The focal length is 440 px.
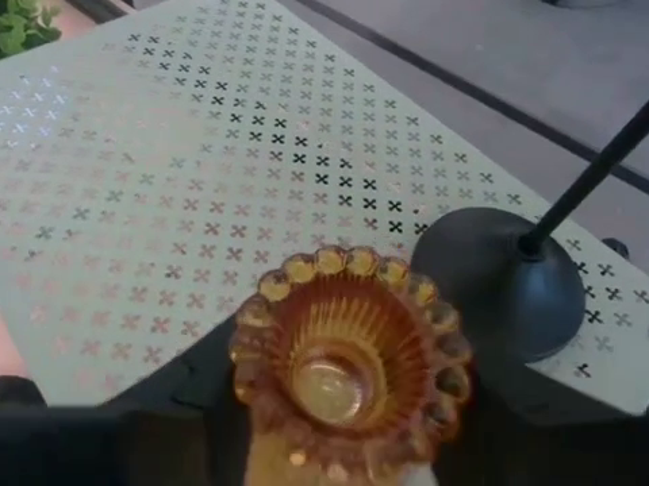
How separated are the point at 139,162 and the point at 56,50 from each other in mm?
97

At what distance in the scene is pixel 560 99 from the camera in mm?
1835

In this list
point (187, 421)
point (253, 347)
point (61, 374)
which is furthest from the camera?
point (61, 374)

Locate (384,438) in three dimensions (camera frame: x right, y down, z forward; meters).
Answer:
(0.009, 0.031, 0.070)

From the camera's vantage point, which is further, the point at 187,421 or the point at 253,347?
the point at 253,347

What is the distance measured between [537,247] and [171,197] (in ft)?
0.484

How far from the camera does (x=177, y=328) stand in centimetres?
15.8

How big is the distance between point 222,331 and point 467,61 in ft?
6.817

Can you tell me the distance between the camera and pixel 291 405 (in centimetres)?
7.4

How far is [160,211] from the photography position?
0.185 metres

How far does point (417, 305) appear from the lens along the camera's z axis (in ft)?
0.269

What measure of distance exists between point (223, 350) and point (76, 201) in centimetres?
14.3

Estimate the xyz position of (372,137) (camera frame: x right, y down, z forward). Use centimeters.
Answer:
(2.4, -5.3, 22.4)

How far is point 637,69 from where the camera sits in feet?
6.561

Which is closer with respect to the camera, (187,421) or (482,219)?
(187,421)

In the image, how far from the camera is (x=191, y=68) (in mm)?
235

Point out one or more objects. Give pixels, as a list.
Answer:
- amber glass holder (350,358)

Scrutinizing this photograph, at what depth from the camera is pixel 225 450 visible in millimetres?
69
